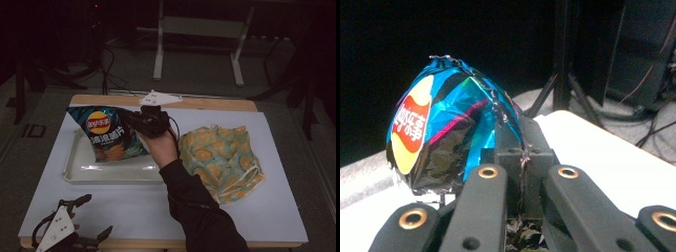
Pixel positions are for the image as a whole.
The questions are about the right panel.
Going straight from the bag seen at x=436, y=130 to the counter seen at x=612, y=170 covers 357 mm.
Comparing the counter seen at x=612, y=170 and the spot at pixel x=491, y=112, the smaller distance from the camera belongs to the spot at pixel x=491, y=112.
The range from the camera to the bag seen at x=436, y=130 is 113 mm.
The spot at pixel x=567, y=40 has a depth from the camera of 1302 mm.
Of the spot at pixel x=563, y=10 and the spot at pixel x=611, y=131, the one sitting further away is the spot at pixel x=611, y=131.
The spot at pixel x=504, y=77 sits 1326 mm from the camera.
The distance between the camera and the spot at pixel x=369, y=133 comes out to 1087 mm.
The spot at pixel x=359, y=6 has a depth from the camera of 838 mm.
